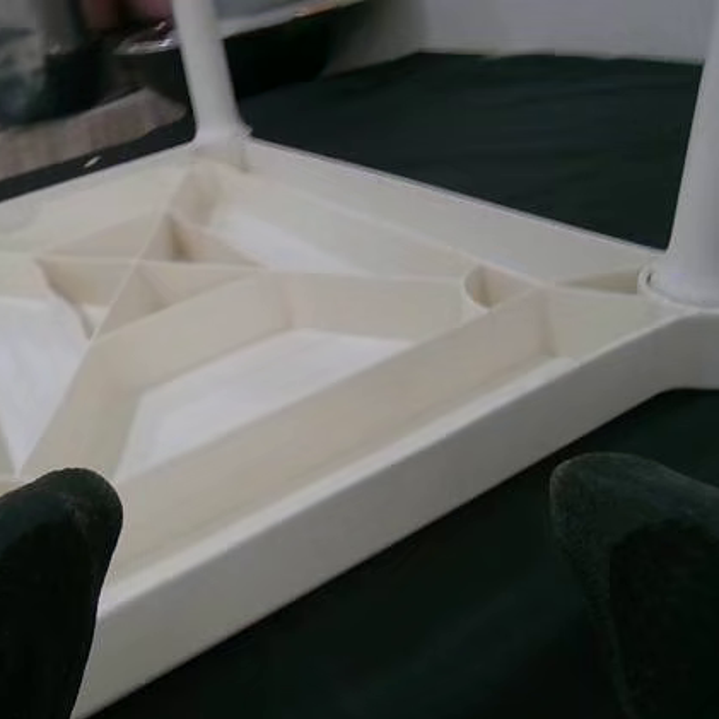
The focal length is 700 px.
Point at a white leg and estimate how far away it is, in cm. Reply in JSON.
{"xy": [222, 132], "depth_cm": 63.1}
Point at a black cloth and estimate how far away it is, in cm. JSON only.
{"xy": [436, 683], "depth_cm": 18.4}
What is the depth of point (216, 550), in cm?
19.3
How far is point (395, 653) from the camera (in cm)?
19.3
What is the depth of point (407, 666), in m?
0.189
